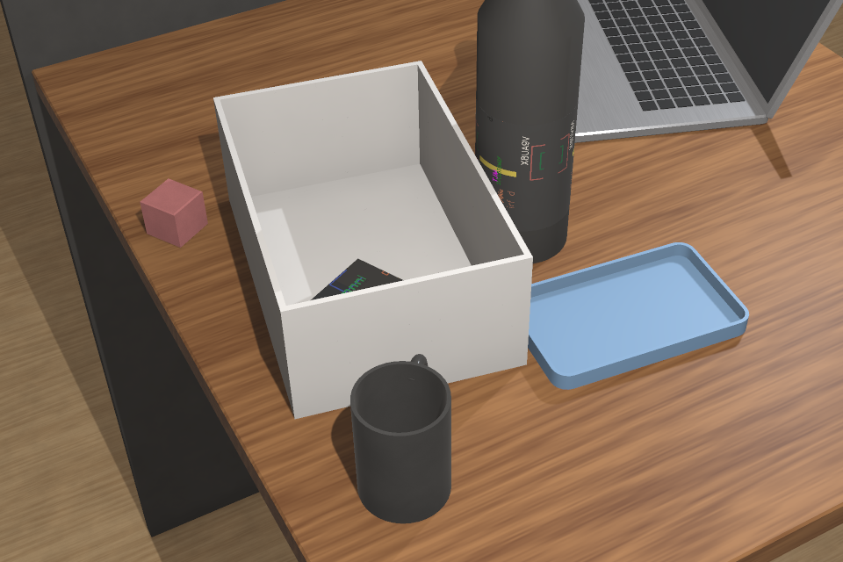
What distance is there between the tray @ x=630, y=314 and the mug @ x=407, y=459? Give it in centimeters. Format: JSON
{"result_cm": 30}
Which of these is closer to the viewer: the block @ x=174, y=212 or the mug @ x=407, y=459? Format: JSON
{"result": "mug"}
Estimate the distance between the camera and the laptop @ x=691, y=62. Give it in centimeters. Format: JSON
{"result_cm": 134}
